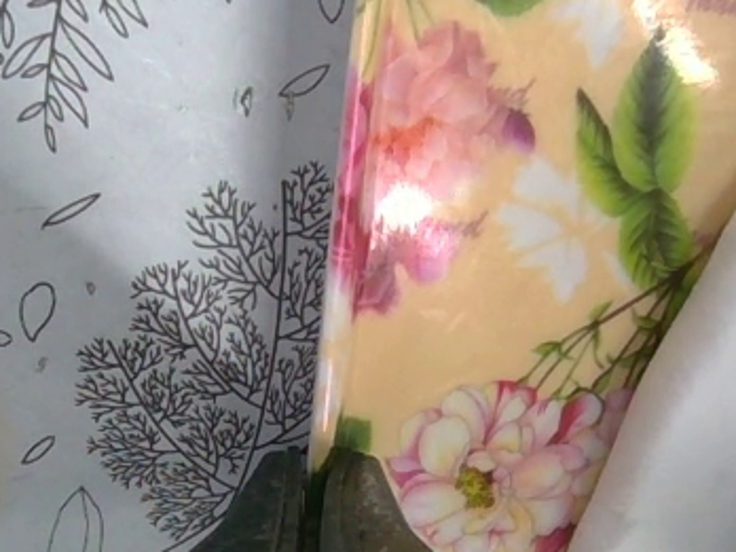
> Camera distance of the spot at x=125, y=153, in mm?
It's roughly 124 mm from the lens.
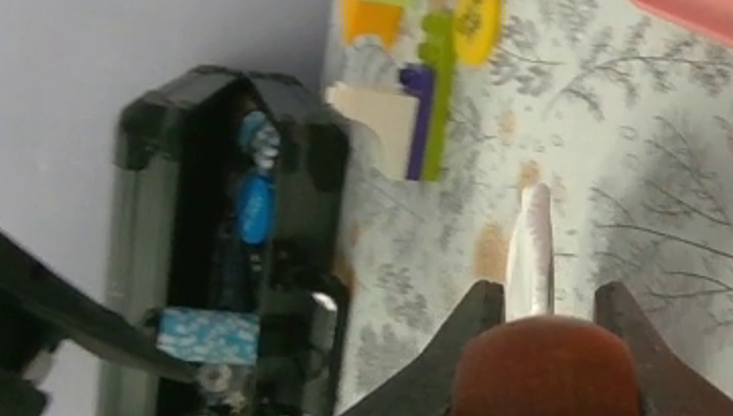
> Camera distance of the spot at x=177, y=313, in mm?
It's roughly 695 mm from the lens.
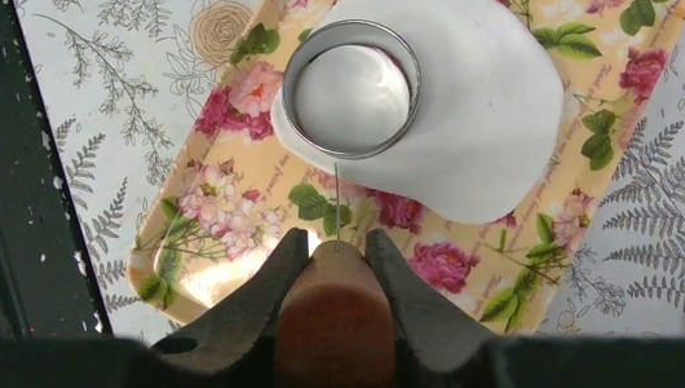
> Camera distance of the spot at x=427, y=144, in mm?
It's roughly 307 mm from the lens.
